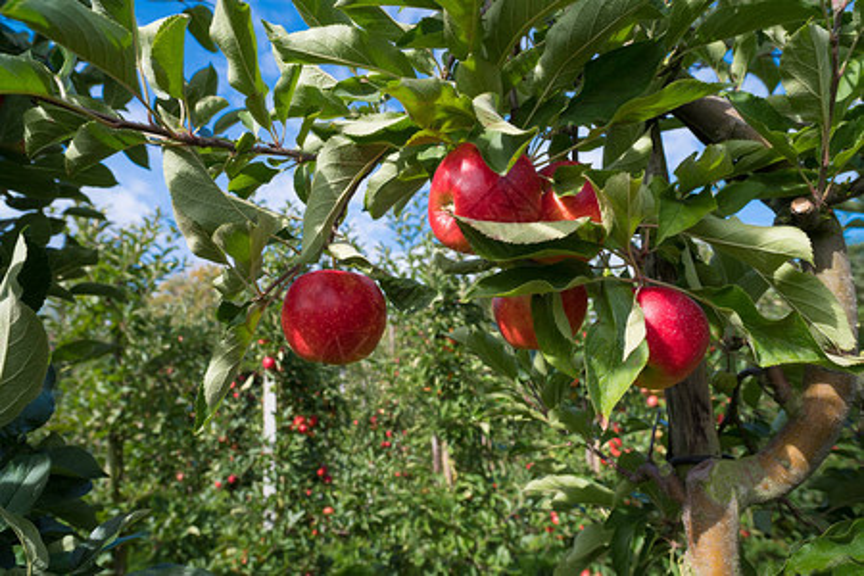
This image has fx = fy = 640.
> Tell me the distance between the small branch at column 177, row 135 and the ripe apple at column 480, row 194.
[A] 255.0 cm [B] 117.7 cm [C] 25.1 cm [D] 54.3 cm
[C] 25.1 cm
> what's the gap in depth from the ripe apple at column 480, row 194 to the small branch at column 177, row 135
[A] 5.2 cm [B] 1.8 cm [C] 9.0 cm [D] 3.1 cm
[C] 9.0 cm
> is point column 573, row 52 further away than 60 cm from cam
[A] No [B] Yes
[A] No
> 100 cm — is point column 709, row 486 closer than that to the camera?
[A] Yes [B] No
[A] Yes
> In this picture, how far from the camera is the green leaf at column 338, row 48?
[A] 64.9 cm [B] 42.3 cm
[B] 42.3 cm
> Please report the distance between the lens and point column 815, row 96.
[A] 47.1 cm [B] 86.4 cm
[A] 47.1 cm
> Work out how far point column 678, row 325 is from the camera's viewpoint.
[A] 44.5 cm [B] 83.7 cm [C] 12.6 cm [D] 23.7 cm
[A] 44.5 cm
